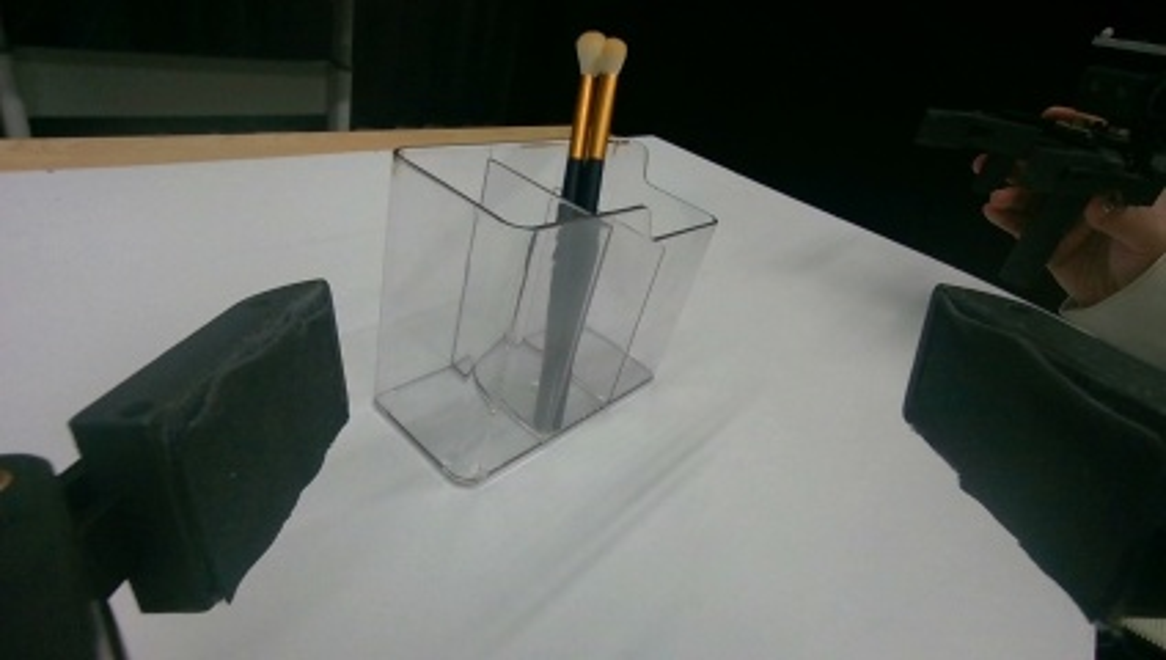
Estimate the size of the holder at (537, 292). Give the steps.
Real size ≈ 12.2 cm
Edge pixels: (538, 445), (554, 143)
Size in the image = √((554 − 538)² + (445 − 143)²) = 302 px
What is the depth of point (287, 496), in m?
0.075
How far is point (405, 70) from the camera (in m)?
2.341
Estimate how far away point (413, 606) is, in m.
0.168
